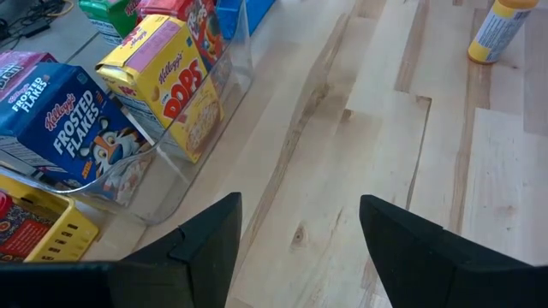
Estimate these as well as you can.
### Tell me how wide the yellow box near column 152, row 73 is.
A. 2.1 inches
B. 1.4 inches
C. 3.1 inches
C

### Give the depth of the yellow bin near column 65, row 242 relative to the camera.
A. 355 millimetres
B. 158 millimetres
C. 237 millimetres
C

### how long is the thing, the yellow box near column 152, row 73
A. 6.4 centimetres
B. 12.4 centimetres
B

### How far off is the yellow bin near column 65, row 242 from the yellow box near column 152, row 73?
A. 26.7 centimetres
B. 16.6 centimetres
B

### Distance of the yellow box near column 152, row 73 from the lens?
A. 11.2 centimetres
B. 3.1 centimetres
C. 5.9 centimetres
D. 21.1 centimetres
D

